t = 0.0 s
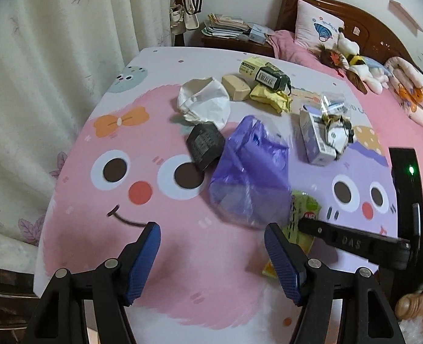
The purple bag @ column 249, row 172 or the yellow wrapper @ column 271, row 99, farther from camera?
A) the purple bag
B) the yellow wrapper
B

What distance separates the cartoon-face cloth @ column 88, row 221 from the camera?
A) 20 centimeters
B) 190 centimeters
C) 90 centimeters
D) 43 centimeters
A

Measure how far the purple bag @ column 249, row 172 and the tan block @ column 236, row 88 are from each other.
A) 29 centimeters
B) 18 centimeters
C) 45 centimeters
B

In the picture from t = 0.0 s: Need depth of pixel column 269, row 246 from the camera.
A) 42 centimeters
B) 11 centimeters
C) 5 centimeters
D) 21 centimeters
B

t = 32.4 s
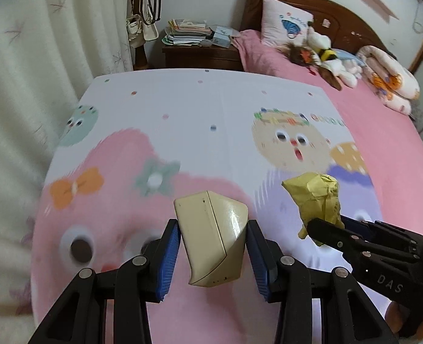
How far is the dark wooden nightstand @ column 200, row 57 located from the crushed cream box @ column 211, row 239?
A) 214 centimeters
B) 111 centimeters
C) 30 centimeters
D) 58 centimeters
B

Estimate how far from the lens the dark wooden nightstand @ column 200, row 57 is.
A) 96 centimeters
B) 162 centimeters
A

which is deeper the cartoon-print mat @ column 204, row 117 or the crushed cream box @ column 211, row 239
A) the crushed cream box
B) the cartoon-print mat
B

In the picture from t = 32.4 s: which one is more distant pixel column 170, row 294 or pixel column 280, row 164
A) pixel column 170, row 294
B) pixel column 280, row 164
B

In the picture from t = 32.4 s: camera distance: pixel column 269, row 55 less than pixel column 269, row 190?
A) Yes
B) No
B

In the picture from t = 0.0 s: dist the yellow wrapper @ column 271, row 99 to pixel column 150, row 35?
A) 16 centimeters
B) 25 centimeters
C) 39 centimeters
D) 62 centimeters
D

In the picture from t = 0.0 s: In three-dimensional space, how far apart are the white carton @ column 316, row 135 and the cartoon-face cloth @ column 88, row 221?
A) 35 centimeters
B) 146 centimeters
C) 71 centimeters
A

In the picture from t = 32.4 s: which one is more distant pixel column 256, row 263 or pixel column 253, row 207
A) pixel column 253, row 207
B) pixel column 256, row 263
A

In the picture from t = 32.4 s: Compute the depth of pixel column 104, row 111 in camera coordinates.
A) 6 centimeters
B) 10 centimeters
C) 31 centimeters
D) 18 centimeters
C

